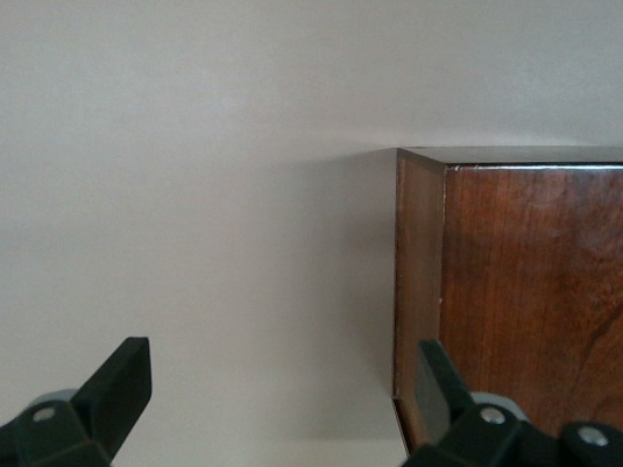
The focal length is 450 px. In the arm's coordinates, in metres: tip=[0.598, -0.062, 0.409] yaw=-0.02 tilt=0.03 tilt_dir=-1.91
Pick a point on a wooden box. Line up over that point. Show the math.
Wooden box: at (538, 252)
Spot straight below the gripper: (307, 201)
Gap right in the picture ≈ 0.194 m
Gap up in the picture ≈ -0.015 m
Picture right, in the arm's axes = (cos(yaw), sin(yaw)) = (cos(-0.02), sin(-0.02)) = (1.000, -0.020)
Picture up, in the arm's axes = (-sin(yaw), cos(yaw)) = (0.020, 1.000)
Move = gap right * picture right + gap up * picture up = 0.194 * (1.000, -0.020) + (-0.015) * (0.020, 1.000) = (0.194, -0.019) m
New position = tip + move = (0.598, -0.062) + (0.194, -0.019) = (0.792, -0.081) m
Length of the move = sqrt(0.194^2 + (-0.019)^2) = 0.195 m
Lined up to begin with (within 0.02 m)? 0.195 >= 0.02, so no
